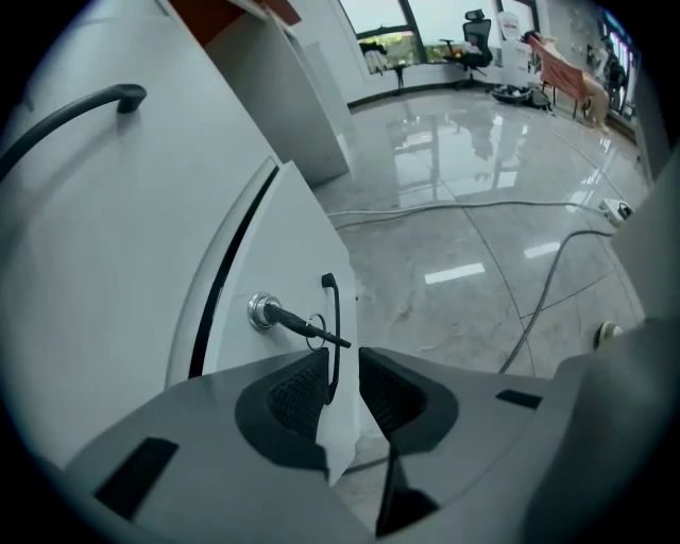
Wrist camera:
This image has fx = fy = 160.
[INFO] the bottom drawer near (303, 224) distance from lens: 15 centimeters
[INFO] the surface at (224, 316) camera depth: 8 centimeters
[INFO] the surface at (405, 232) depth: 37 centimeters
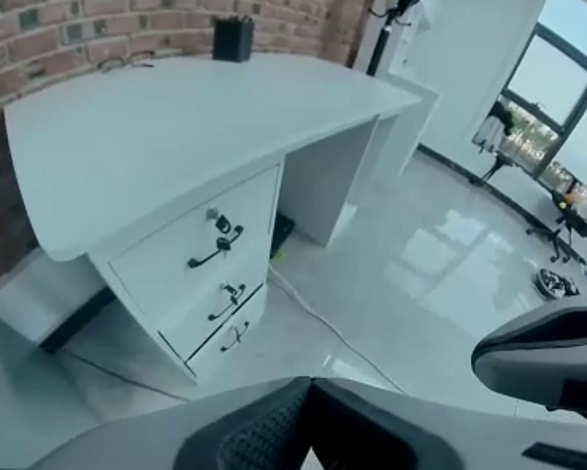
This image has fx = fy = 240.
[INFO] the top drawer near (214, 235) distance from lens: 37 centimeters
[INFO] the surface at (373, 302) camera depth: 102 centimeters
[INFO] the surface at (232, 223) depth: 39 centimeters
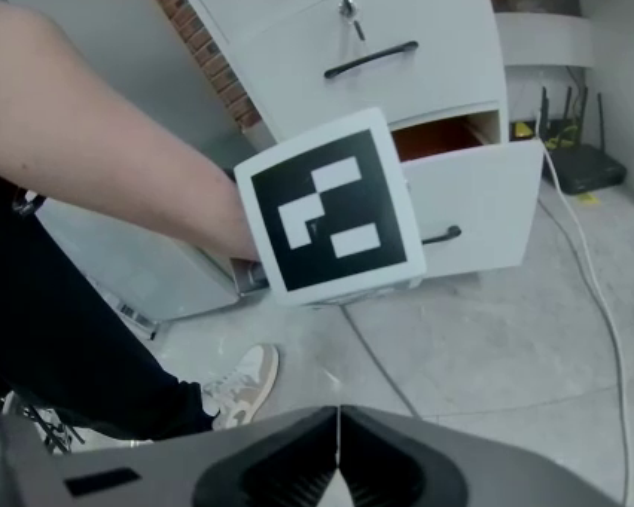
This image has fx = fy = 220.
[INFO] the surface at (527, 146) distance from lens: 15 centimeters
[INFO] the surface at (433, 275) camera depth: 30 centimeters
[INFO] the surface at (454, 259) depth: 27 centimeters
